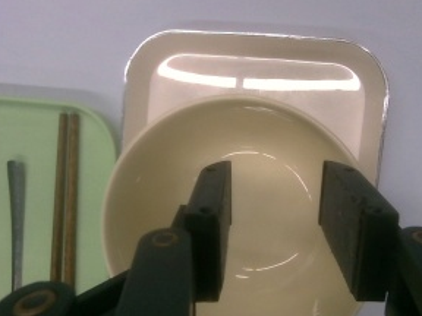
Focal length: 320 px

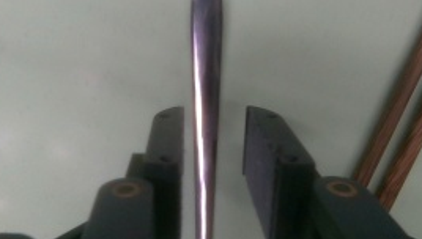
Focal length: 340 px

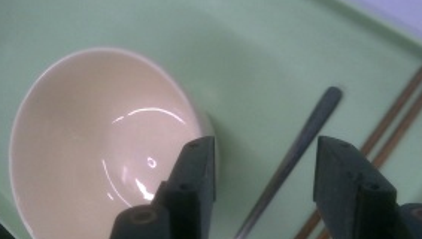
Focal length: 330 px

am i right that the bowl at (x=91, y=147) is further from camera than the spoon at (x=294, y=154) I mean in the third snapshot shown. Yep
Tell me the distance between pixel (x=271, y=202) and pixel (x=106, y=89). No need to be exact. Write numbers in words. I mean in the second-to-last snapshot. Seven centimetres
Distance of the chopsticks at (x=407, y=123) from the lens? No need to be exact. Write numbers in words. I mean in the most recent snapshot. Seventeen centimetres
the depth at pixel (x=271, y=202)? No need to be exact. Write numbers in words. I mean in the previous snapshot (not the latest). Eight centimetres
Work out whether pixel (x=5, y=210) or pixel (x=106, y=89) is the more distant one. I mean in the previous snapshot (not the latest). Pixel (x=5, y=210)
